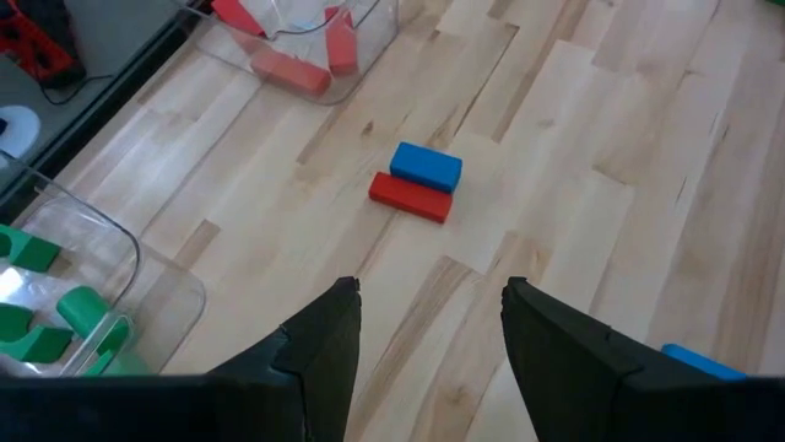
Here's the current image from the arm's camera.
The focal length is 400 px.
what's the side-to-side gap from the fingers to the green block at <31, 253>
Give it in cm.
About 35 centimeters left, I think.
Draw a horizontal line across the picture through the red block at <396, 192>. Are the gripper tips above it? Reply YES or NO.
NO.
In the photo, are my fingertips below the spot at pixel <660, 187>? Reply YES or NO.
YES.
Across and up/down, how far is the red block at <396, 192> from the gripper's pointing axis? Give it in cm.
It's 1 centimeter left and 4 centimeters down in the gripper's frame.
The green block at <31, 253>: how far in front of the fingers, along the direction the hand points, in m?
That'd be 0.24 meters.
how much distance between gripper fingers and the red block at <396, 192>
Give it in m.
It's 0.26 meters.
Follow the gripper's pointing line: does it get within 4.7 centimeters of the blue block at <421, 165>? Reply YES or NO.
YES
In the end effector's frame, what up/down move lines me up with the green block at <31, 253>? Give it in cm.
It's 9 centimeters down.
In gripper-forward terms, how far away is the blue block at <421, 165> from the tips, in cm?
Roughly 26 centimeters ahead of the tips.
